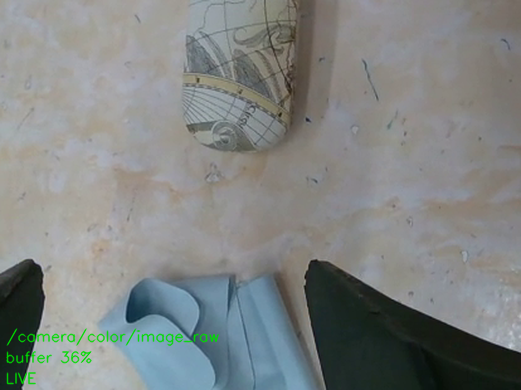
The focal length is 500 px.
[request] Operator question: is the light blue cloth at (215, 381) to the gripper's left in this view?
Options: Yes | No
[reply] No
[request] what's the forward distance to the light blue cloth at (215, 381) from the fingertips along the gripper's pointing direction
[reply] 1.6 cm
